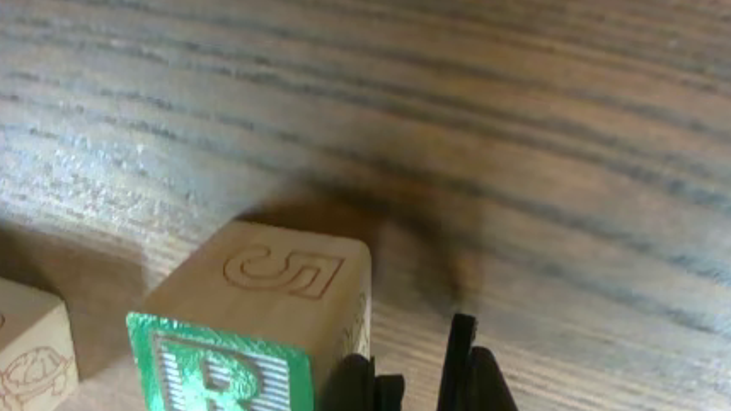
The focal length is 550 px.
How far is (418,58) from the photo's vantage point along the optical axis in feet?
0.28

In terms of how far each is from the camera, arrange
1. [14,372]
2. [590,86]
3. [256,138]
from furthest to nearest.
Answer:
[14,372], [256,138], [590,86]

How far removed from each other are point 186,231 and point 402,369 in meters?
0.05

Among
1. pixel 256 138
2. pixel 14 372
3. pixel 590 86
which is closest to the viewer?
pixel 590 86

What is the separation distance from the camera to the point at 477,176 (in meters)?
0.09

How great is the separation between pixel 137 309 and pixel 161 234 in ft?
0.10

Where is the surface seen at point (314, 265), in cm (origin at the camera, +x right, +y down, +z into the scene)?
(-0.9, 1.0, 9.8)

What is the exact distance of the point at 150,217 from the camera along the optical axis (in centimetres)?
11.6

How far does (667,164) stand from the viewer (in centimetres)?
8.1

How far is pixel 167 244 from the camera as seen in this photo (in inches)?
4.63

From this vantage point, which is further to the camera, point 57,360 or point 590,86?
point 57,360

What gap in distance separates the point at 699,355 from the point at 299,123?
0.08 meters

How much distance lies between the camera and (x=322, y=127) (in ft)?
0.31

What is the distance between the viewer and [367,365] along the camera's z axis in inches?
3.34

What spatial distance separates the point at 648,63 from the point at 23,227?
0.13m

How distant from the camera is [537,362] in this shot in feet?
0.34

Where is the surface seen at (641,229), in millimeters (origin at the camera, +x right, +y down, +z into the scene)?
(44, 4, 87)

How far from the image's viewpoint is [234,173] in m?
0.10

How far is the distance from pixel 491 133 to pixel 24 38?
0.09 metres

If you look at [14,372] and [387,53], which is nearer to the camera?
[387,53]

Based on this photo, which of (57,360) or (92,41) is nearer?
(92,41)

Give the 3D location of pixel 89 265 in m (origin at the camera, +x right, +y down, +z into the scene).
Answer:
(-0.062, 0.013, 0.127)
